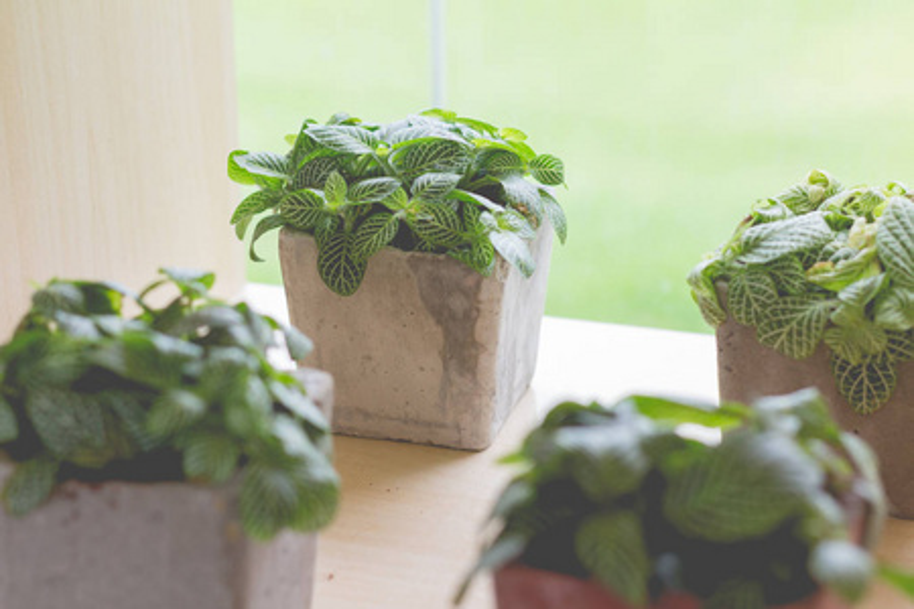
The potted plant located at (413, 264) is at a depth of 686 millimetres.
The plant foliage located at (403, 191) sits 685 millimetres from the camera.
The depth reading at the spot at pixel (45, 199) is 745 millimetres.
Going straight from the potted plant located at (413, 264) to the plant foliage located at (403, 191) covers 30 millimetres.
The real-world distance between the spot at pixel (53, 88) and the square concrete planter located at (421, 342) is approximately 202 millimetres.
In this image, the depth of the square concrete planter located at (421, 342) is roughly 701 millimetres.
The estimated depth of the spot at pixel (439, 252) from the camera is 693 millimetres.
